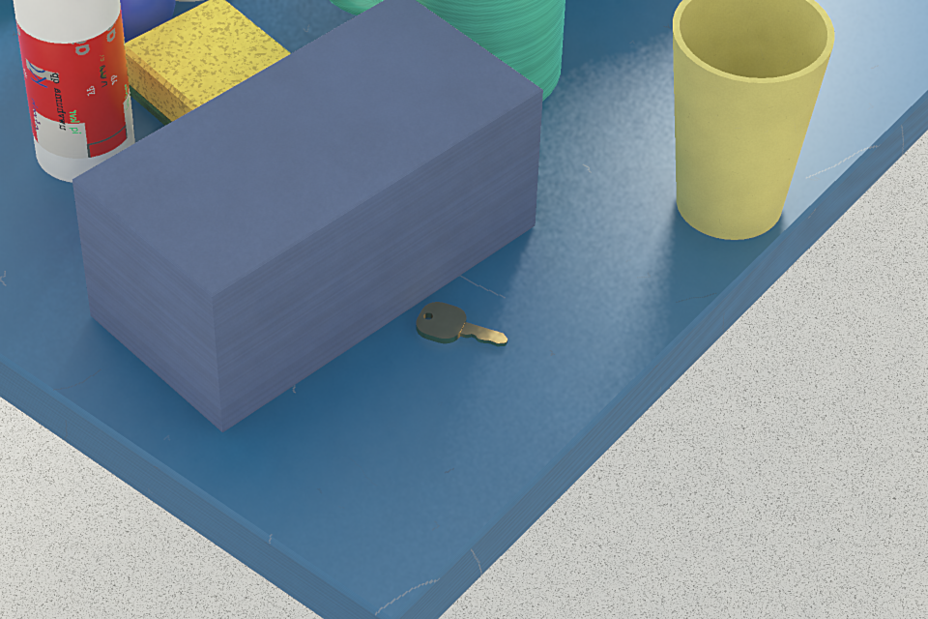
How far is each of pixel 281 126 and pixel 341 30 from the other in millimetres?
65

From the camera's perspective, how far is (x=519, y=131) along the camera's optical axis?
39.62 inches

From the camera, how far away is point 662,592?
1.966m

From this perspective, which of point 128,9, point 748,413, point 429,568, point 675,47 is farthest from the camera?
point 748,413

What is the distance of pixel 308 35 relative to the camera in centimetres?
114.6

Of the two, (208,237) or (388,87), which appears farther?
(388,87)

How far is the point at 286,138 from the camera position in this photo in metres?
0.976

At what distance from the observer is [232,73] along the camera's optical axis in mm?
1083

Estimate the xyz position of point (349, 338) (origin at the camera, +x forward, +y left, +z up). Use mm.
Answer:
(1002, 48, -12)

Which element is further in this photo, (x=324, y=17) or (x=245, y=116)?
(x=324, y=17)

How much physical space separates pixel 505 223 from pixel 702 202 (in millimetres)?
87

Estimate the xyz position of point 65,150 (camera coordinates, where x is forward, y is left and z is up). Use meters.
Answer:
(1.059, 0.176, 0.070)

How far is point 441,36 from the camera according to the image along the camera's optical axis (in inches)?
40.26

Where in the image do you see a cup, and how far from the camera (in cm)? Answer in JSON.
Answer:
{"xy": [741, 115], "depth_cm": 99.3}

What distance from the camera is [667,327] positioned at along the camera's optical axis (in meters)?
1.020

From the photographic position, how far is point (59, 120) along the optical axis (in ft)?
3.433

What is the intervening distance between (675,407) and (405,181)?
1.165 metres

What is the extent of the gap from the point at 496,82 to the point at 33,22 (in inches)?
7.74
